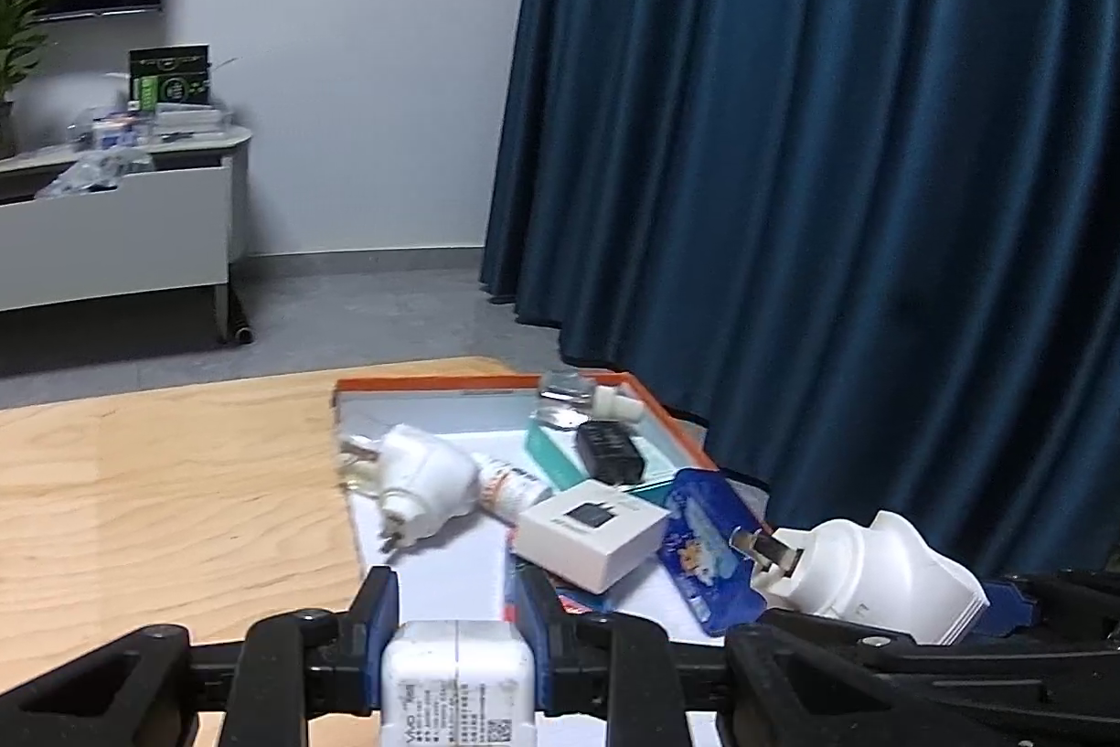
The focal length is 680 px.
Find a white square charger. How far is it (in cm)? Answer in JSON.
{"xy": [459, 696], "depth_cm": 10.4}
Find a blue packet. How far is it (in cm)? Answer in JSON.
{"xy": [713, 549], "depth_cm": 33.7}
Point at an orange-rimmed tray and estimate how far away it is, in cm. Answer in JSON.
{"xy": [425, 382], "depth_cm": 45.8}
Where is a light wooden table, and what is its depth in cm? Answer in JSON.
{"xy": [50, 499], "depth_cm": 37.1}
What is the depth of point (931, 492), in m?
0.818
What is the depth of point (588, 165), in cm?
134.5
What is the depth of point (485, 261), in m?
1.725
